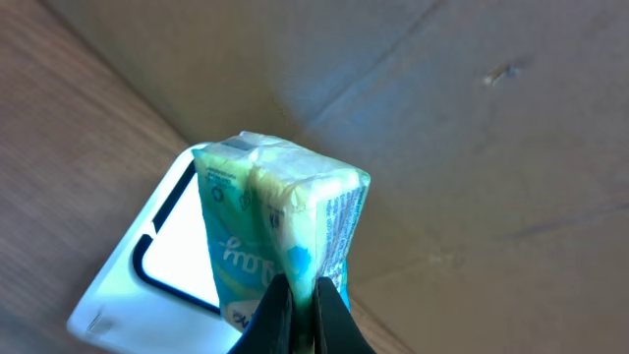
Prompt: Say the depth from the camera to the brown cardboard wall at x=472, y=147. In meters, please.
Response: Looks like 0.184 meters.

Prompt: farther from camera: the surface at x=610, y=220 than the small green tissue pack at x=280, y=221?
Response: yes

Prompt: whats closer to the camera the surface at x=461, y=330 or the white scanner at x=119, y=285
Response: It's the white scanner at x=119, y=285.

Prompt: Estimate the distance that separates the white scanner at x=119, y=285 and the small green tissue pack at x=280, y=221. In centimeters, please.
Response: Around 12.8 centimeters, point to point.

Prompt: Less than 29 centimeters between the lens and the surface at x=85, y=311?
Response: yes

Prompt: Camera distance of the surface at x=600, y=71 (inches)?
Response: Approximately 5.4 inches.

